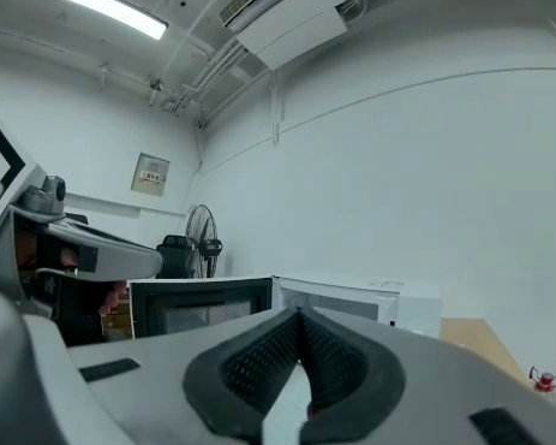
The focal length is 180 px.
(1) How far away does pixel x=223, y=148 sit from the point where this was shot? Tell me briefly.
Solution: 2.15 m.
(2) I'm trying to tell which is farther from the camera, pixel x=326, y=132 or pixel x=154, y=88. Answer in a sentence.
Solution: I'd go with pixel x=154, y=88.
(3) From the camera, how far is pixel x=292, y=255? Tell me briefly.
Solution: About 1.25 m.
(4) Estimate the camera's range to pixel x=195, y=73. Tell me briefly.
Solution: 1.78 m.
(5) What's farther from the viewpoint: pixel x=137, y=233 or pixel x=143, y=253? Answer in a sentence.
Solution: I think pixel x=137, y=233.
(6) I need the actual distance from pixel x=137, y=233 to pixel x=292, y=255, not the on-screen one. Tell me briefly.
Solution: Approximately 2.04 m.
